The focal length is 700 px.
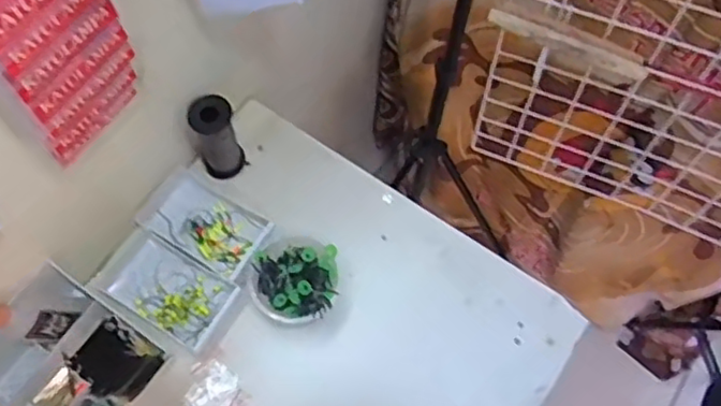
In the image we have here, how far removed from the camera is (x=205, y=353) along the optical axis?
30.21 inches

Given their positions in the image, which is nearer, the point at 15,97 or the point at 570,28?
the point at 15,97

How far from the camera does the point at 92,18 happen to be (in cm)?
52.1

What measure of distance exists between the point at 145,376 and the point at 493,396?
36.8 cm

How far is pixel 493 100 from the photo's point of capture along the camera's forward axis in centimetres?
101.8

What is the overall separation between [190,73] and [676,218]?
771mm

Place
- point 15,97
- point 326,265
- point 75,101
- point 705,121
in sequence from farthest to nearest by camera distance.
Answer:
point 705,121, point 326,265, point 75,101, point 15,97

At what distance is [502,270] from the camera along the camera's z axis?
810mm

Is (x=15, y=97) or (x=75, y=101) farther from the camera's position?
(x=75, y=101)

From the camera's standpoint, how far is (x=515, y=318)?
2.596ft

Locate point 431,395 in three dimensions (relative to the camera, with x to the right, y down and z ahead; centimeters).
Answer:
(7.8, 21.1, 76.2)

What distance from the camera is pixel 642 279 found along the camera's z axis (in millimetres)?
1286

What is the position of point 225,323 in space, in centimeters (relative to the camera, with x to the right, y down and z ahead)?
(-15.0, 13.4, 77.4)

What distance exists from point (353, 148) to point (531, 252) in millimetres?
467

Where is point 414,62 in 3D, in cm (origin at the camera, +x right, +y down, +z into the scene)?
(9.0, -23.2, 115.2)

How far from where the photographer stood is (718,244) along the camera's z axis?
1.09 meters

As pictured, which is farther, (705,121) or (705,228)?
(705,228)

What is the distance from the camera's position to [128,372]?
0.65 meters

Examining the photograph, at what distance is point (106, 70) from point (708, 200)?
84.6 cm

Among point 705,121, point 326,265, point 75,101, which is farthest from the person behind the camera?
point 705,121

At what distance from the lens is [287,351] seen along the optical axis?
0.76 metres

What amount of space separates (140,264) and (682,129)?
699mm

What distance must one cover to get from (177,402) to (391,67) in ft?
2.44
